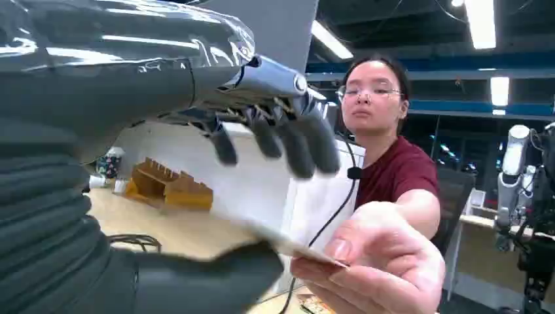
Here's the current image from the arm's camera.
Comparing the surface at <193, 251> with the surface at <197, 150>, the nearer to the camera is the surface at <193, 251>.
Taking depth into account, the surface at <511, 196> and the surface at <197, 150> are 1777mm apart.
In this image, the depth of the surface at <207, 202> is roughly 822mm.
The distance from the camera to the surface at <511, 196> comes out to 1607mm.
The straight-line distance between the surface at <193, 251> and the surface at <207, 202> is 298mm.
